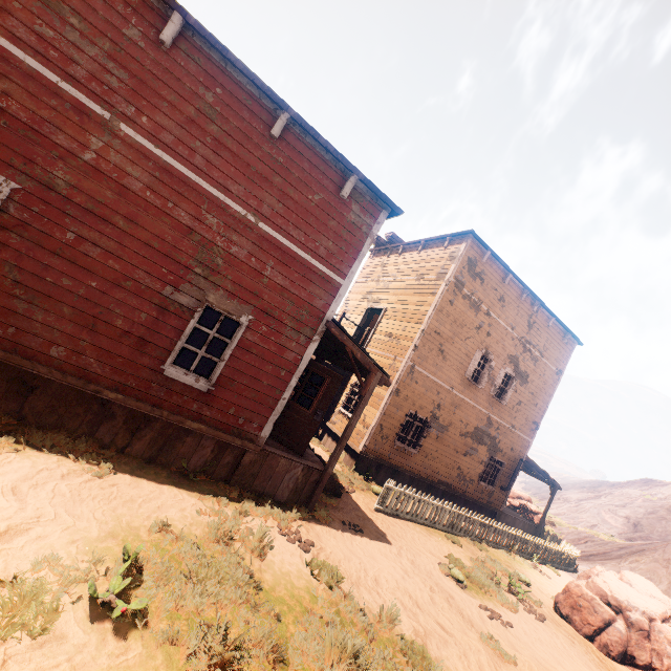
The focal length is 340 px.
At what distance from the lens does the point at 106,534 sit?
4.21m

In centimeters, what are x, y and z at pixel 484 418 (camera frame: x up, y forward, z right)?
(-402, 1619, 721)

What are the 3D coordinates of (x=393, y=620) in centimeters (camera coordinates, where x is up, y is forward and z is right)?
(-442, 521, 90)

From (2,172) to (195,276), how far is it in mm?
2937

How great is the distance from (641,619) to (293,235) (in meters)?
13.4

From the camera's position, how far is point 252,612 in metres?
4.06

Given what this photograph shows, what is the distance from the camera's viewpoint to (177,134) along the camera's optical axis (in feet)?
19.1

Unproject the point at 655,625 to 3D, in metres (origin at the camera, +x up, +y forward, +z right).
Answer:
(-7.81, 9.04, 8.63)

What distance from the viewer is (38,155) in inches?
200

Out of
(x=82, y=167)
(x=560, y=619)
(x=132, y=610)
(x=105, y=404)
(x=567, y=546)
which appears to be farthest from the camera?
(x=567, y=546)

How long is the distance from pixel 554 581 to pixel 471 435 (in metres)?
6.15

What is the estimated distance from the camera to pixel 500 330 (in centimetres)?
1588

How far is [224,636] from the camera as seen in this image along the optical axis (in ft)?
11.9

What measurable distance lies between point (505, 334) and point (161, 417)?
49.7 ft

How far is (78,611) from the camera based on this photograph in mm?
3139

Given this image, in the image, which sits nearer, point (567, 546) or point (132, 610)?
point (132, 610)

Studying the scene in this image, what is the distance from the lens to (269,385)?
7129 millimetres

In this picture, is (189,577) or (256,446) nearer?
(189,577)

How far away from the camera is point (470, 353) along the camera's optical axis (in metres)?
15.2

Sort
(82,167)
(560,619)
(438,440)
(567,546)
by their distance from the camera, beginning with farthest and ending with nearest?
(567,546)
(438,440)
(560,619)
(82,167)

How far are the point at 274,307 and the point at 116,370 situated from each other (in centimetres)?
302

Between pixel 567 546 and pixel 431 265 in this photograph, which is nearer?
pixel 431 265

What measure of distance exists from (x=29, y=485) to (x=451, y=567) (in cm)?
896
